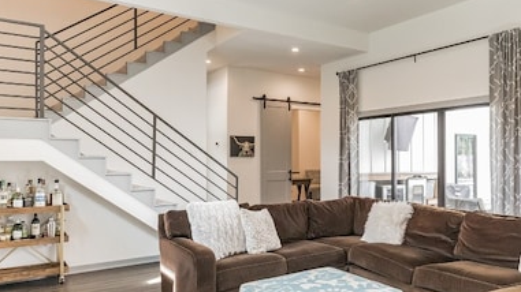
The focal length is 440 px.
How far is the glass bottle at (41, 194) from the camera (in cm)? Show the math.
Opposite edges: (40, 178), (40, 207)
Actual size ≈ 30.7 cm
Size in the image = 207 - 178 = 29 px
Depth = focal length · actual size / size in the image = 440 · 30.7 / 29 = 465.8 cm
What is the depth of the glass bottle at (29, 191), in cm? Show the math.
Opposite edges: (28, 179), (28, 207)
Actual size ≈ 30.1 cm
Size in the image = 207 - 179 = 28 px
Depth = focal length · actual size / size in the image = 440 · 30.1 / 28 = 473.0 cm
